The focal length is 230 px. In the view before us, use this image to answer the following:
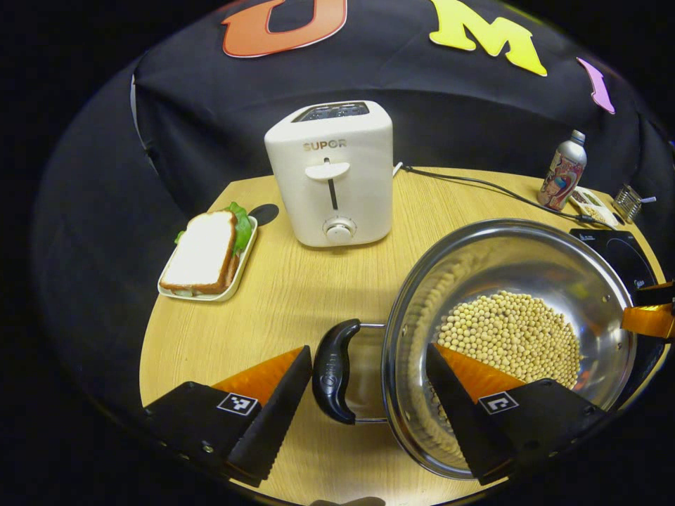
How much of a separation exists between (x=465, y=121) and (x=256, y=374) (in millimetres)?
590

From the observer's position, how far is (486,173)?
0.363 metres

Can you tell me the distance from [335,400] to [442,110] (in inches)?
22.11

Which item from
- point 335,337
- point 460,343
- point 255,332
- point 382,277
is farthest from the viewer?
point 382,277

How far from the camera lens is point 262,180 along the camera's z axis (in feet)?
1.359

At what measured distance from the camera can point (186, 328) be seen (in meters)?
0.203

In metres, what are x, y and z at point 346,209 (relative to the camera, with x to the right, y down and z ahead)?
(0.008, -0.049, 0.217)

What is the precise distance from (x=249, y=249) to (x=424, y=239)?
0.714 feet

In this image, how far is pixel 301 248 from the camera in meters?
0.270

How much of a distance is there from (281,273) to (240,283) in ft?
0.170

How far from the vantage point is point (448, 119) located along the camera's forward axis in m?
0.370

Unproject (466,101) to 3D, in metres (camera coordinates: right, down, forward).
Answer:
(0.264, -0.389, 0.326)

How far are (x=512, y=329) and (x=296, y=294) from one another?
219mm

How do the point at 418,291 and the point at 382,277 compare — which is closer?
the point at 418,291

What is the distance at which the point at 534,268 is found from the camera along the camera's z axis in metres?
0.162

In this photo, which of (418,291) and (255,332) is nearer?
(418,291)

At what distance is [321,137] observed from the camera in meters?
0.158

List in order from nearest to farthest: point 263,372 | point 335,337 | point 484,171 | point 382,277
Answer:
point 263,372 → point 335,337 → point 382,277 → point 484,171

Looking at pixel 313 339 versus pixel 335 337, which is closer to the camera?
pixel 335 337

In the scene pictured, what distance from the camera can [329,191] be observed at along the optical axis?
199mm

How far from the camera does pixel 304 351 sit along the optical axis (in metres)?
0.135

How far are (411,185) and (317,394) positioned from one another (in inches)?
14.00

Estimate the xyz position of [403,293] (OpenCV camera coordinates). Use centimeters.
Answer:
(4.2, 2.9, 13.5)
